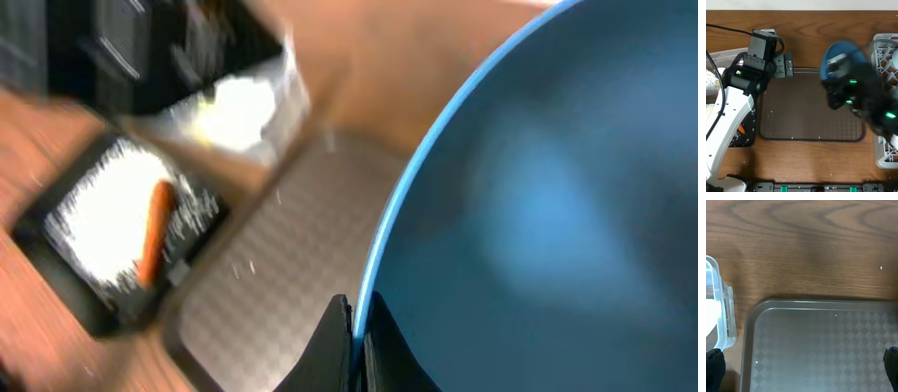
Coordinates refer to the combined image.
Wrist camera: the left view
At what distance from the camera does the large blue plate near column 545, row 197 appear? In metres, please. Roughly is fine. 0.13 metres
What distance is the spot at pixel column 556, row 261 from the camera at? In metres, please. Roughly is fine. 0.13 metres
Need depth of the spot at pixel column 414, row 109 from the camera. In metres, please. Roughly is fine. 0.42 metres
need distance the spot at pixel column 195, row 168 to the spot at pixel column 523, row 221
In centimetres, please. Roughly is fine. 43 centimetres
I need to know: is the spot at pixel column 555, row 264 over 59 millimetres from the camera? yes
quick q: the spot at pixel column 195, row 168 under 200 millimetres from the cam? no
